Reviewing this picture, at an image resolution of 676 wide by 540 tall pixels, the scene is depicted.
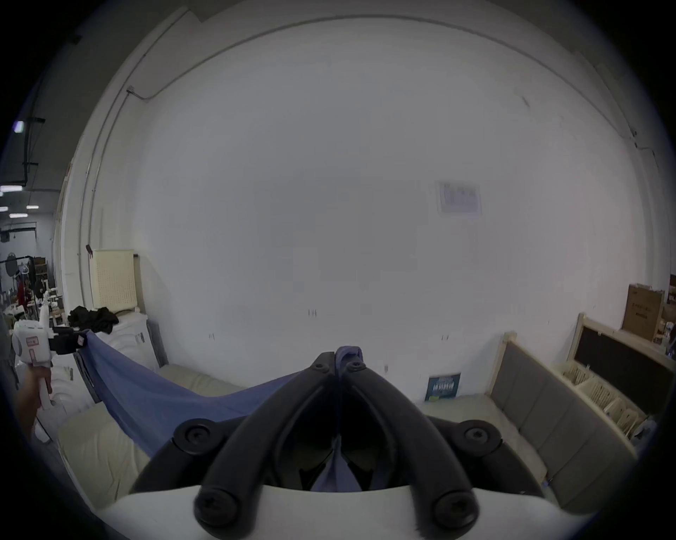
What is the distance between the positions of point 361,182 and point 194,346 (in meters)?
1.364

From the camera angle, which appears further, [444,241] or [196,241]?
[196,241]

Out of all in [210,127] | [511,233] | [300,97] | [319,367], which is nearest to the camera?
[319,367]

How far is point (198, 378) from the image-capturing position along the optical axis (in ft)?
2.972

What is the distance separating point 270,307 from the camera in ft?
2.967

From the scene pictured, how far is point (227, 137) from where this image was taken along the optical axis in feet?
2.857

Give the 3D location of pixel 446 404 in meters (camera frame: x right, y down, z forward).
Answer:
(0.534, 0.660, 0.746)

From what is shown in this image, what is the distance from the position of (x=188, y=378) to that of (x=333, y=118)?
5.442ft

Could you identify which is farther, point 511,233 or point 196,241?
point 196,241

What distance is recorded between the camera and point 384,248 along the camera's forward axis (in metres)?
0.809

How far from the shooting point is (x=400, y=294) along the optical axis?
816 mm

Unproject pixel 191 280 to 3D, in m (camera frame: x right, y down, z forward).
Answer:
(-0.866, 0.061, 0.974)

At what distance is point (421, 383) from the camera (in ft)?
2.741

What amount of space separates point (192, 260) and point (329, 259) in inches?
31.93

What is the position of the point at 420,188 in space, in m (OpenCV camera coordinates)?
(0.351, -0.352, 0.765)

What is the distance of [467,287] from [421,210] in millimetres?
397

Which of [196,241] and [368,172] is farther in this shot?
[196,241]

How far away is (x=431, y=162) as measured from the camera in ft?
2.447

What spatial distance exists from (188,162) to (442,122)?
1.481 metres

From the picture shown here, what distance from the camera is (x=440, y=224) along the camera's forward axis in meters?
0.766

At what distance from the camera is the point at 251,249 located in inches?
35.22

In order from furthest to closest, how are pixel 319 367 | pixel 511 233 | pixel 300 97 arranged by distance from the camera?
pixel 300 97
pixel 511 233
pixel 319 367

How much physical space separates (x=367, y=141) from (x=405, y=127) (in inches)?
8.09
